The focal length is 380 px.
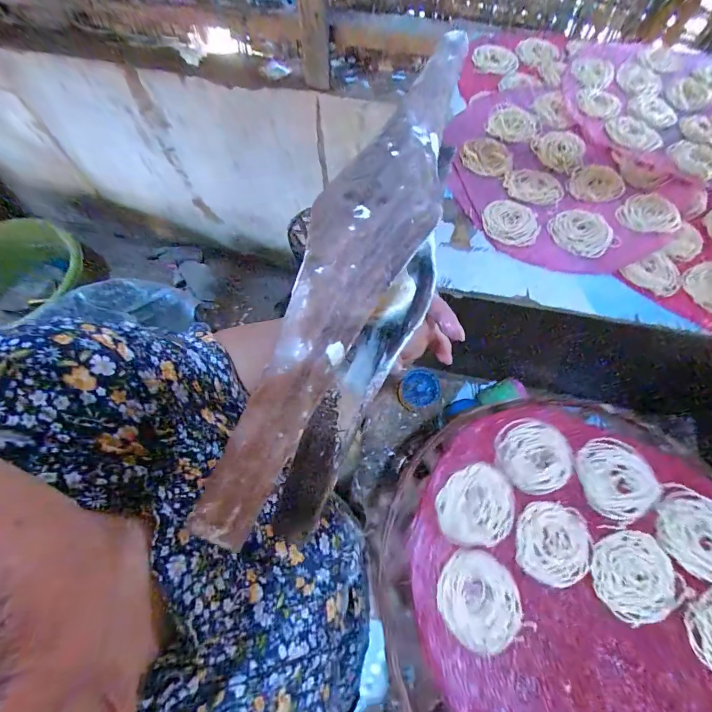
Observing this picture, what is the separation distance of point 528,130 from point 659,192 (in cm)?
19.8

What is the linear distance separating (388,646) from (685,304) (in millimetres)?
508

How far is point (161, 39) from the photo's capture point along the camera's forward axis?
1.017 metres

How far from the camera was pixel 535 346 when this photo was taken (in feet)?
1.593

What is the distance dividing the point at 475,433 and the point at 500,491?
6.3 cm

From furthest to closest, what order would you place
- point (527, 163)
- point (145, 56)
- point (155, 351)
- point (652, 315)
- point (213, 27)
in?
point (145, 56)
point (213, 27)
point (527, 163)
point (652, 315)
point (155, 351)

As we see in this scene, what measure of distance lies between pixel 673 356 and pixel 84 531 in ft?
1.874

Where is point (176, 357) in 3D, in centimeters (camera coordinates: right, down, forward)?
(-13.3, 0.1, 28.1)

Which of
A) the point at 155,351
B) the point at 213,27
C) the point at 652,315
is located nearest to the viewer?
the point at 155,351

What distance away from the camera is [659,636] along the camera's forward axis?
13.64 inches

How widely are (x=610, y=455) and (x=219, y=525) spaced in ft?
1.394

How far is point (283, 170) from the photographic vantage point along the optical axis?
1.253 metres

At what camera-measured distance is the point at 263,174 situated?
126.9 cm

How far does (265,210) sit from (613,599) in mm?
1493

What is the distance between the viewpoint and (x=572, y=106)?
0.581m

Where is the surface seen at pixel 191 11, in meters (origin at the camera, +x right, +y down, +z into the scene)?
(-0.385, -0.806, 0.892)

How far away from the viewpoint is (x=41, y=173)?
1.385 metres

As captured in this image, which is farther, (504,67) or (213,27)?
(213,27)

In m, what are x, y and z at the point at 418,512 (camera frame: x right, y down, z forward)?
(0.065, 0.161, 0.391)

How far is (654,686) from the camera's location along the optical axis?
0.333 m

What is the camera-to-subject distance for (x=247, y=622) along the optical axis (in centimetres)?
23.3

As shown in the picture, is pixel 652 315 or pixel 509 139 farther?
pixel 509 139

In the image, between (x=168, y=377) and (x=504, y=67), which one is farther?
(x=504, y=67)
